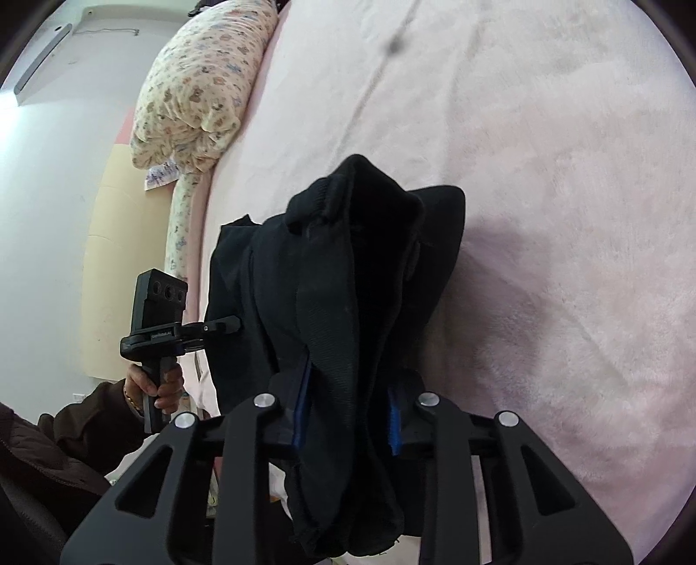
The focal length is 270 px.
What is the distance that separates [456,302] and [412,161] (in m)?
0.105

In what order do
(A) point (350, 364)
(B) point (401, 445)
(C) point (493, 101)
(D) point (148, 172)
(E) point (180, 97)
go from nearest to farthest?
(B) point (401, 445), (A) point (350, 364), (C) point (493, 101), (E) point (180, 97), (D) point (148, 172)

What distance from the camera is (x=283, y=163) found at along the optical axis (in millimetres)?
357

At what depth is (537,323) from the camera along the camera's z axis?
4.28 inches

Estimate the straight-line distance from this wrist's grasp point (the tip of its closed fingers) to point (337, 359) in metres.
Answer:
0.037

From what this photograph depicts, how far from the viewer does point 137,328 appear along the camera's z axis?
0.252 metres

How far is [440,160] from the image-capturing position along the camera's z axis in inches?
6.18

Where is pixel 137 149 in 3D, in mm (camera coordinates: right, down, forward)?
(-687, -441, 592)

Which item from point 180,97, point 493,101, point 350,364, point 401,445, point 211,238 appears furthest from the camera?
point 211,238

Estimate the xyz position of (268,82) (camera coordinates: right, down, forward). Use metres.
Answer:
(-0.189, -0.487, 0.490)

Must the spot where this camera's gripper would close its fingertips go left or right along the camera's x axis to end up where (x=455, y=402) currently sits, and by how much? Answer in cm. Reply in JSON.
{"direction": "right", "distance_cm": 6.5}

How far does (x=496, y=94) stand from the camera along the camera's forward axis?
12.0 centimetres

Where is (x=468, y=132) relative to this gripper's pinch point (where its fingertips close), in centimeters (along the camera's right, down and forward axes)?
(7.8, -13.4, 1.0)

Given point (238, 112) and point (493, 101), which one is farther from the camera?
point (238, 112)

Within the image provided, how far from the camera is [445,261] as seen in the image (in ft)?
0.377

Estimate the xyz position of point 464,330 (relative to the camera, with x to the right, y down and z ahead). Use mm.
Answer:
(68, 27, 142)

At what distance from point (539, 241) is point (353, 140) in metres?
0.189

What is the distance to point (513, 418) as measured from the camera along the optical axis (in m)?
0.063

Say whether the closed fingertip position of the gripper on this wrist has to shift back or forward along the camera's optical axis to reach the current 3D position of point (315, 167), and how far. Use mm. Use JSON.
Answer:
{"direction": "forward", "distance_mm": 153}

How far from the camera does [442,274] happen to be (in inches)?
4.51

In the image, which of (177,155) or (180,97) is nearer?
(180,97)

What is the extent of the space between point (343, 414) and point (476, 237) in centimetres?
11.7

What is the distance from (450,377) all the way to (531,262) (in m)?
0.082

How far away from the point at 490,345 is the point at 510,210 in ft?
0.246

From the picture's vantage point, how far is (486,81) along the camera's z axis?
123mm

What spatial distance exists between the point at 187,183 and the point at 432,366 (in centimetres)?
95.3
